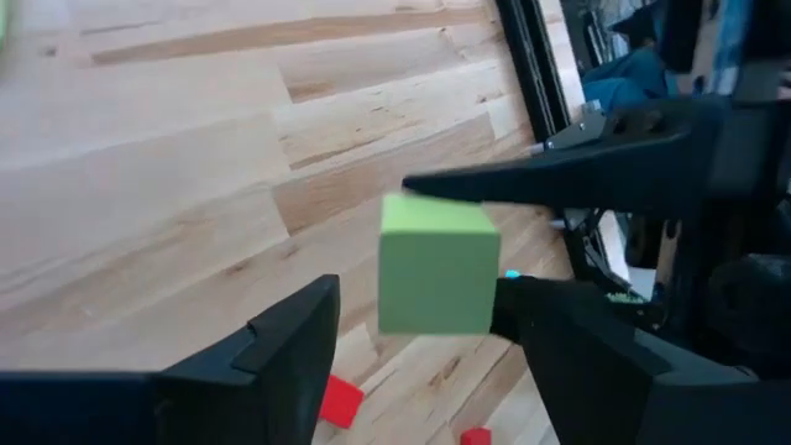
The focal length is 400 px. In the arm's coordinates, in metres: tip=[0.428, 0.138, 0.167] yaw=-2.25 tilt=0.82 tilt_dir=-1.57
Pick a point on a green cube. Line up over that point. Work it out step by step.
Green cube: at (435, 265)
Going straight down, the gripper lands at: (434, 296)
Offset right in the image: about -0.001 m
Offset up in the image: about 0.009 m
Image right, in the arm's axes = (cos(yaw), sin(yaw)) = (cos(-2.25), sin(-2.25)) = (-0.628, -0.778)
Image up, in the arm's axes = (-sin(yaw), cos(yaw)) = (0.778, -0.628)
Move = offset right * image right + offset up * image up = -0.001 * (-0.628, -0.778) + 0.009 * (0.778, -0.628) = (0.008, -0.005) m
Goal = tip + move = (0.428, 0.138) + (0.008, -0.005) = (0.436, 0.133) m
Length of the move = sqrt(0.008^2 + (-0.005)^2) = 0.009 m
Lined up before moving (within 0.02 m)? 0.009 < 0.02, so yes
